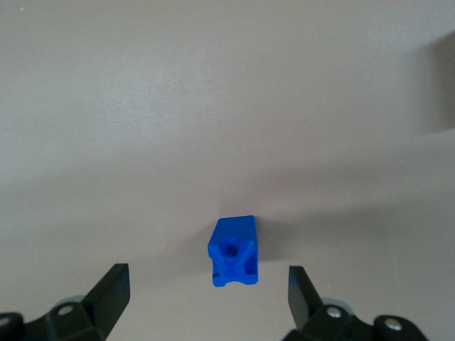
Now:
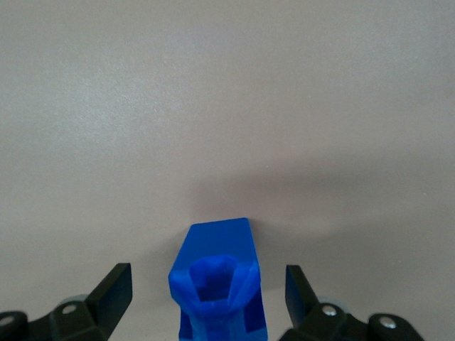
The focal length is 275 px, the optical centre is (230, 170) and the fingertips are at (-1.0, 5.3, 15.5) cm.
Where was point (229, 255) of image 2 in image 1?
[239, 237]
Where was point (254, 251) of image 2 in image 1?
[255, 236]
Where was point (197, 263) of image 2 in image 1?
[222, 240]
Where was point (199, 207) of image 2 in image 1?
[225, 204]
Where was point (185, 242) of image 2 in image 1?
[215, 229]
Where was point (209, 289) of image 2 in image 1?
[228, 252]
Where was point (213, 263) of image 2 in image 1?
[230, 241]
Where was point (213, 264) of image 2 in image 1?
[230, 241]
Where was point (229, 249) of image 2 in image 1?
[240, 233]
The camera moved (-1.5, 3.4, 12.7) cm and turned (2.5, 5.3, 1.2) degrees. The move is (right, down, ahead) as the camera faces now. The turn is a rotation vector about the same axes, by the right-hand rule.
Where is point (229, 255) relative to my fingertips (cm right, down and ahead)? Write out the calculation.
Match in image 1: (239, 237)
Lens distortion: small, but the shift is too small to rely on once the turn is undone
Estimated depth ~ 14.5 cm
Right of the camera = (x - centre x) * depth / focal length = (229 - 230) * 14.5 / 275 = -0.1 cm
Down from the camera = (y - centre y) * depth / focal length = (255 - 170) * 14.5 / 275 = 4.5 cm
From the fingertips = (right, down, depth) - fingertips = (-0.1, 4.5, 14.5) - (-1.0, 5.3, 15.5) = (0.9, -0.8, -1.0) cm
Between the fingers? yes
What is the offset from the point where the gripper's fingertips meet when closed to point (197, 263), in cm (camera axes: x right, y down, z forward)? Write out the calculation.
Match in image 1: (222, 240)
Lens distortion: small
With the camera's turn undone = (222, 240) rotated by (-2.5, -5.3, -1.2) degrees = (198, 254)
Shift in y = 254 - 263 = -9 px, too small to triangulate
Estimated depth ~ 14.3 cm
Right of the camera = (x - centre x) * depth / focal length = (197 - 230) * 14.3 / 275 = -1.7 cm
Down from the camera = (y - centre y) * depth / focal length = (263 - 170) * 14.3 / 275 = 4.8 cm
From the fingertips = (right, down, depth) - fingertips = (-1.7, 4.8, 14.3) - (-1.0, 5.3, 15.5) = (-0.7, -0.5, -1.2) cm
Between the fingers? yes
